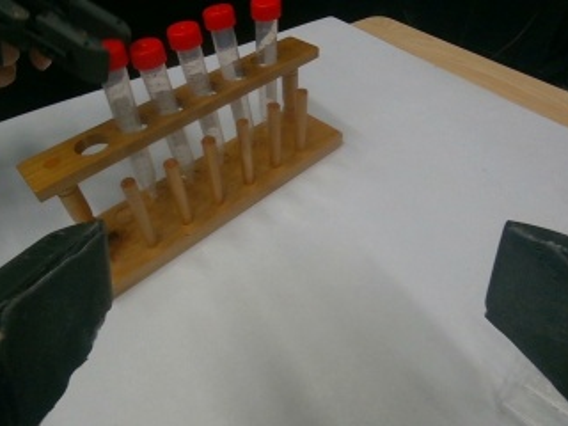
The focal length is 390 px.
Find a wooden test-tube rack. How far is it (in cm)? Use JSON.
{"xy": [185, 224], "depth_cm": 28.6}
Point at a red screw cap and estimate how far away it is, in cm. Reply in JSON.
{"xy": [215, 23], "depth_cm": 26.3}
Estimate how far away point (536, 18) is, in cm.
123.6
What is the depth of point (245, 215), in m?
0.31
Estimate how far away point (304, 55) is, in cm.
31.2
